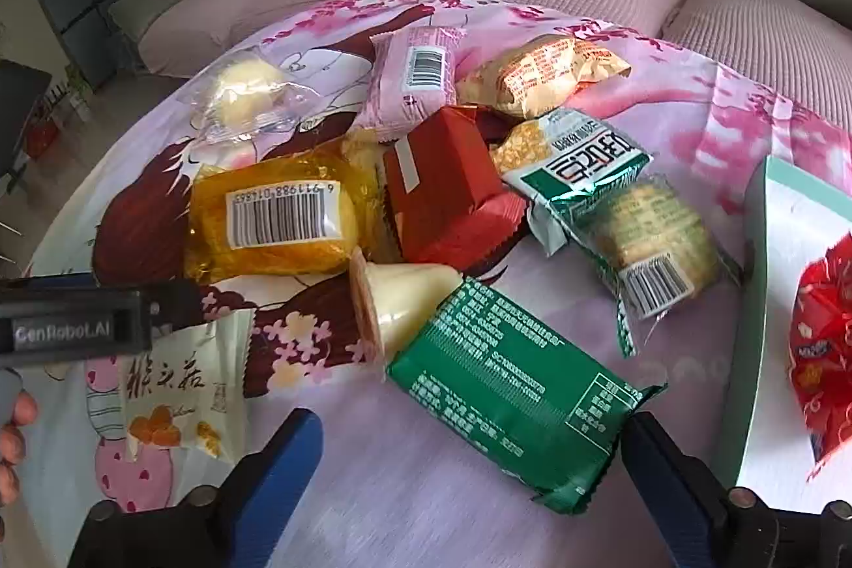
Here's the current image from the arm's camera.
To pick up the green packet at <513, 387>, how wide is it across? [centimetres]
4.2 cm
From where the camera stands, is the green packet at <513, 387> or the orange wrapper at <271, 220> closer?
the green packet
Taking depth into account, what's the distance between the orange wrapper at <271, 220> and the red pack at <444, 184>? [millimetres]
68 mm
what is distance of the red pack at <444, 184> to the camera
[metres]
0.144 m
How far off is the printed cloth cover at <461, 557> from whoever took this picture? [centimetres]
11.2 cm
